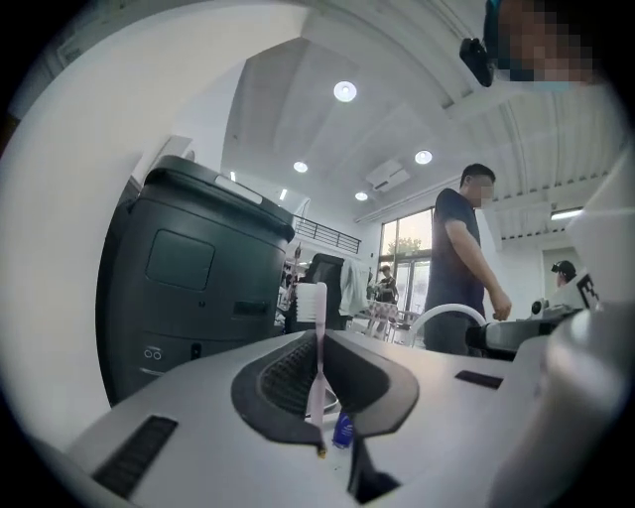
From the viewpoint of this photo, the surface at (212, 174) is 11 inches away.
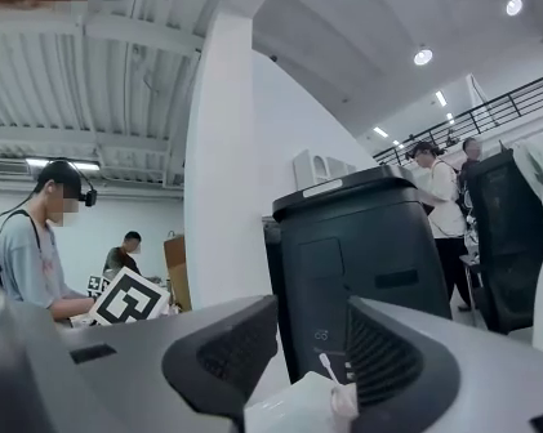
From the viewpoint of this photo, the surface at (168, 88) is 70 inches away.
